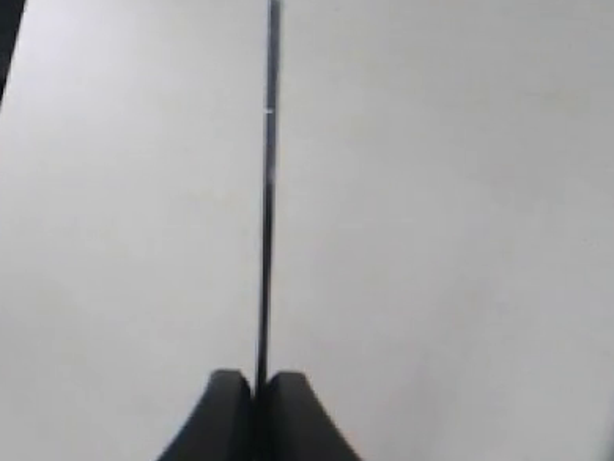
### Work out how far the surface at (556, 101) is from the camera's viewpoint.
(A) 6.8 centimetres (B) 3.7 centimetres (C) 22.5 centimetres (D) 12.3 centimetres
C

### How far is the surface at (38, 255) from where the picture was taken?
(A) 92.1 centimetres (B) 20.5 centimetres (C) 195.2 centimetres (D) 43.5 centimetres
D

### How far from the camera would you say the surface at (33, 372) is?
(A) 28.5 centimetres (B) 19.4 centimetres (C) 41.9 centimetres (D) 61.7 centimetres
C

